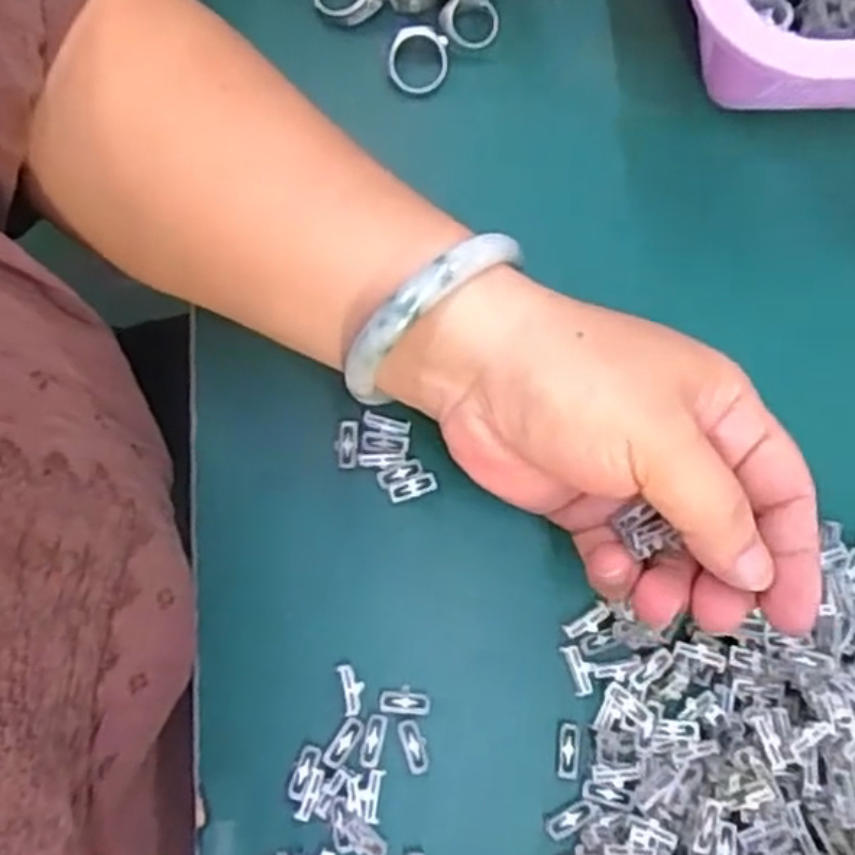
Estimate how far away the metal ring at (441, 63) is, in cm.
35.4
